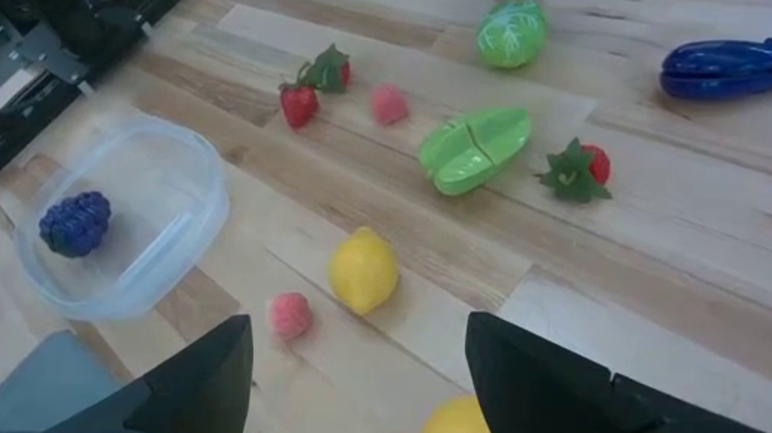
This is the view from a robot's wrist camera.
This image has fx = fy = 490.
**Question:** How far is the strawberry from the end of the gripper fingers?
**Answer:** 331 mm

